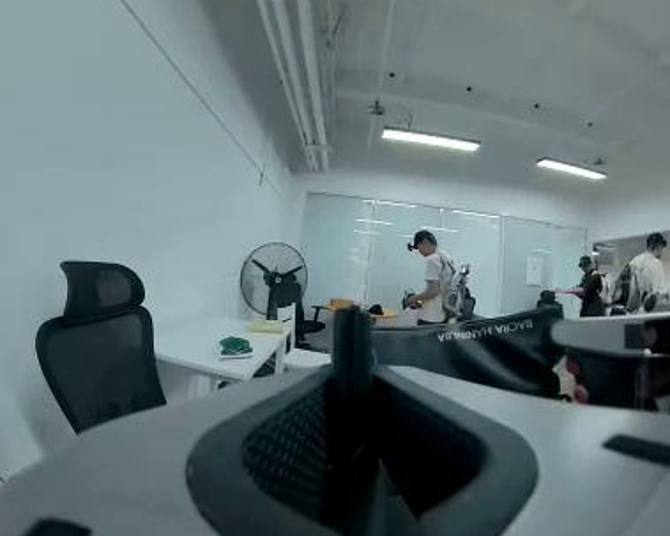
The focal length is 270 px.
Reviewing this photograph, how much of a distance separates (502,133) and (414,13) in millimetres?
2358

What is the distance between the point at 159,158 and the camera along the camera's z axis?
3.909 ft

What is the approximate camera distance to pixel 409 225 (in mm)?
4045

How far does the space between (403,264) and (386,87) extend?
2576mm

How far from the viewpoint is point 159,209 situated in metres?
1.28

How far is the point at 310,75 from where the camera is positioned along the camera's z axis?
1837mm

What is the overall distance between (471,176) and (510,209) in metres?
0.91

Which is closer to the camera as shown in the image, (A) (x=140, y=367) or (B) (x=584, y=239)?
(A) (x=140, y=367)

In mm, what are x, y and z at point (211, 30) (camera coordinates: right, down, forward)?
(-838, -1500, 1254)

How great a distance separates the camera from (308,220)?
4098 mm

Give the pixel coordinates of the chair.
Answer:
[99,361]

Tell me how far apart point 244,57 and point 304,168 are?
2.33 metres

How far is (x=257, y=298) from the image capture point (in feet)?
9.80

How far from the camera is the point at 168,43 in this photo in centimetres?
96.7

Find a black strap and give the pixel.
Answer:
(350, 434)

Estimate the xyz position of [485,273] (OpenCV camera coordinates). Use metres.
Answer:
(2.424, 0.134, 3.979)

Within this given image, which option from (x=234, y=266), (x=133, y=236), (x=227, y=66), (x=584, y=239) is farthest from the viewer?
(x=584, y=239)

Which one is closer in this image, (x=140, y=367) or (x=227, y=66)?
(x=140, y=367)

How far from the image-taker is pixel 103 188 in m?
0.88
